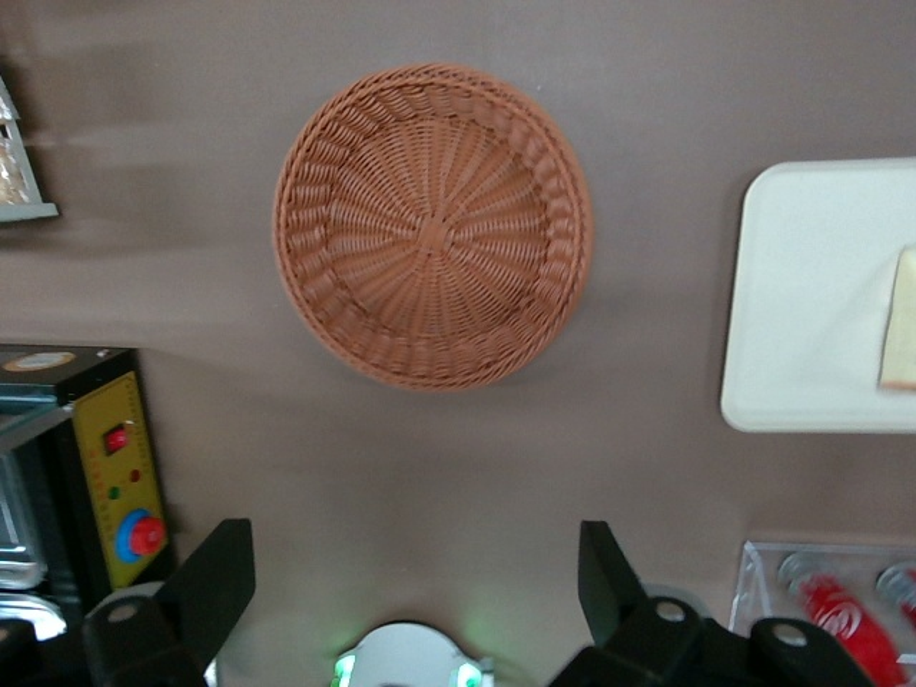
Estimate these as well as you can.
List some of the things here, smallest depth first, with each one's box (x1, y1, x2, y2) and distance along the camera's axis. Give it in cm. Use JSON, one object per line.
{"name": "white cutting board", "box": [721, 157, 916, 432], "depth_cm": 52.3}
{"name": "round wicker basket", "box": [273, 64, 594, 391], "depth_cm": 54.5}
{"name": "black yellow toaster oven", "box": [0, 345, 175, 637], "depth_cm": 55.7}
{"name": "clear plastic bin", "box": [730, 541, 916, 684], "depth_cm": 57.7}
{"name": "red soda bottle", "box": [779, 551, 907, 687], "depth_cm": 60.3}

